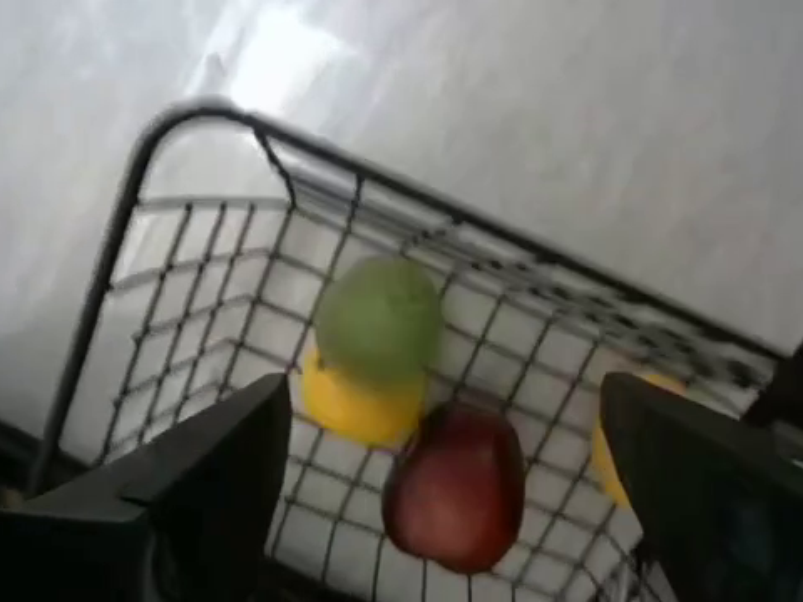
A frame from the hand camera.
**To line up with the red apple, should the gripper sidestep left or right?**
Right

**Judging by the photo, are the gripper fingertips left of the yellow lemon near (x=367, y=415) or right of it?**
Right

